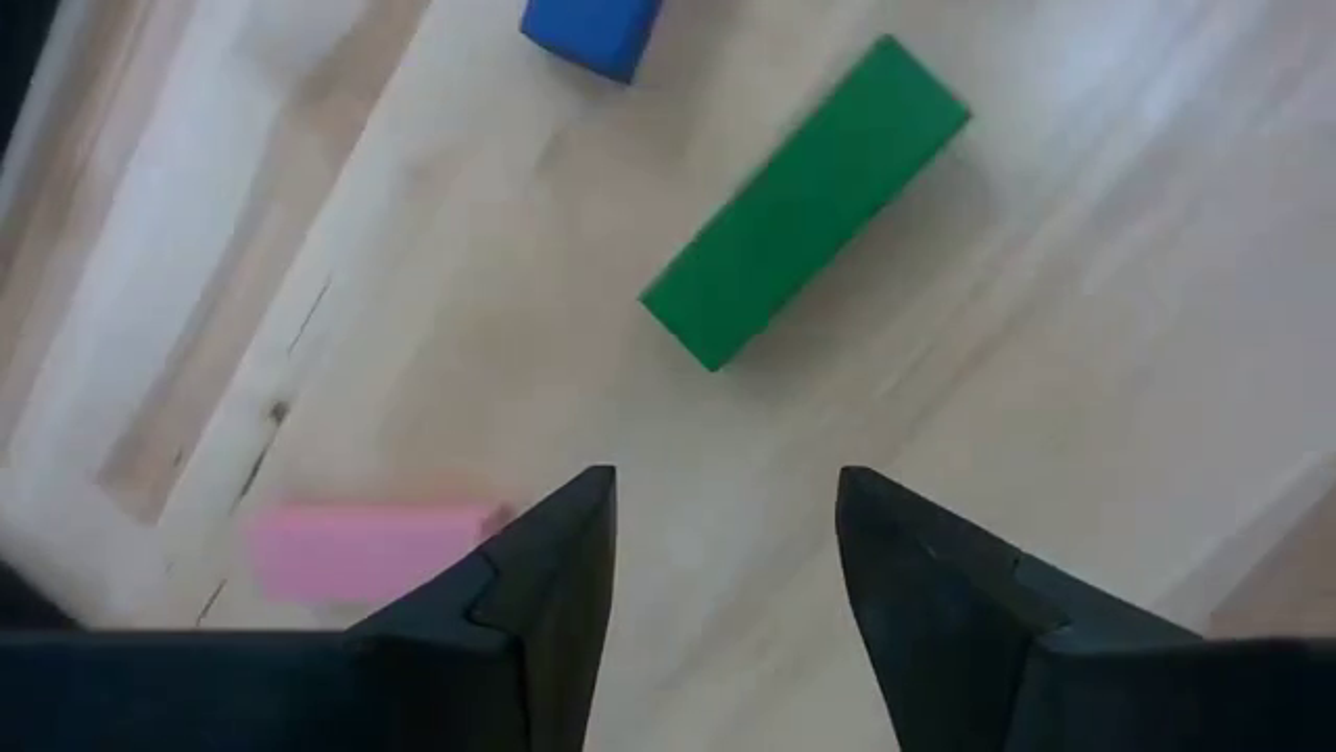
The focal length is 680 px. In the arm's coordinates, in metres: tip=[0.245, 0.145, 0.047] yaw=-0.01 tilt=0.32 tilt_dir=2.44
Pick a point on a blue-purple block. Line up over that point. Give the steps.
Blue-purple block: at (595, 32)
Spot straight below the gripper: (776, 422)
Error right in the image ≈ -0.040 m
Error up in the image ≈ 0.091 m
Image right, in the arm's axes = (cos(yaw), sin(yaw)) = (cos(-0.01), sin(-0.01)) = (1.000, -0.010)
Image up, in the arm's axes = (-sin(yaw), cos(yaw)) = (0.010, 1.000)
Move = error right × image right + error up × image up = -0.040 × (1.000, -0.010) + 0.091 × (0.010, 1.000) = (-0.039, 0.091) m
Goal = tip + move = (0.245, 0.145) + (-0.039, 0.091) = (0.206, 0.236) m
Distance to move = √((-0.039)² + 0.091²) = 0.099 m
Lined up before the move (within 0.02 m)? 0.099 ≥ 0.02, so no
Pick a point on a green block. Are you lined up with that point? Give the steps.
Green block: at (804, 201)
Spot straight below the gripper: (776, 422)
Error right in the image ≈ 0.006 m
Error up in the image ≈ 0.052 m
Image right, in the arm's axes = (cos(yaw), sin(yaw)) = (cos(-0.01), sin(-0.01)) = (1.000, -0.010)
Image up, in the arm's axes = (-sin(yaw), cos(yaw)) = (0.010, 1.000)
Move = error right × image right + error up × image up = 0.006 × (1.000, -0.010) + 0.052 × (0.010, 1.000) = (0.007, 0.052) m
Goal = tip + move = (0.245, 0.145) + (0.007, 0.052) = (0.252, 0.197) m
Distance to move = √(0.007² + 0.052²) = 0.052 m
Lined up (within 0.02 m)? 0.052 ≥ 0.02, so no
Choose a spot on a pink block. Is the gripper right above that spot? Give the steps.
Pink block: at (366, 548)
Spot straight below the gripper: (776, 422)
Error right in the image ≈ -0.123 m
Error up in the image ≈ -0.045 m
Image right, in the arm's axes = (cos(yaw), sin(yaw)) = (cos(-0.01), sin(-0.01)) = (1.000, -0.010)
Image up, in the arm's axes = (-sin(yaw), cos(yaw)) = (0.010, 1.000)
Move = error right × image right + error up × image up = -0.123 × (1.000, -0.010) + (-0.045) × (0.010, 1.000) = (-0.123, -0.044) m
Goal = tip + move = (0.245, 0.145) + (-0.123, -0.044) = (0.122, 0.101) m
Distance to move = √((-0.123)² + (-0.044)²) = 0.131 m
Lined up (within 0.02 m)? 0.131 ≥ 0.02, so no
